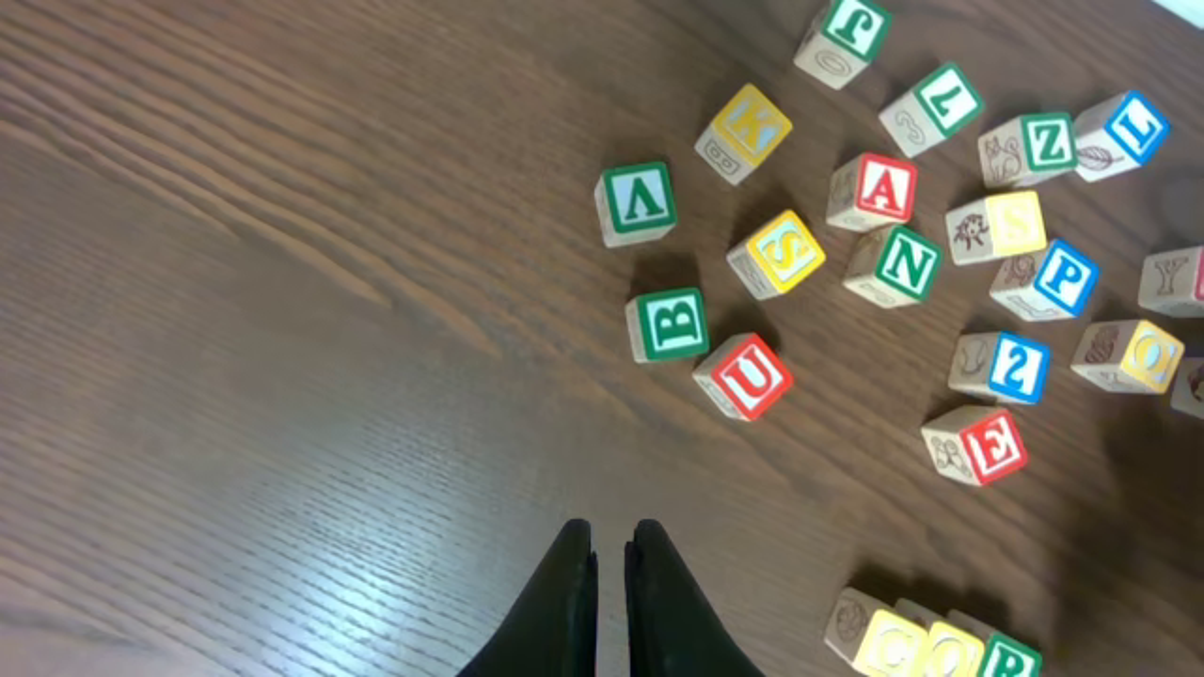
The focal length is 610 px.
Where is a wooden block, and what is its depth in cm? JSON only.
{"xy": [749, 125], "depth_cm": 28.9}
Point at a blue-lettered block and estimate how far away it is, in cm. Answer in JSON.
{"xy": [1043, 288], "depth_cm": 30.6}
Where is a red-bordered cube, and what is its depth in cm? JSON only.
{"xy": [745, 378], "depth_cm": 28.2}
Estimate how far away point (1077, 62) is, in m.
0.351
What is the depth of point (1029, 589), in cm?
32.9
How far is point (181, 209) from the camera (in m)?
0.281
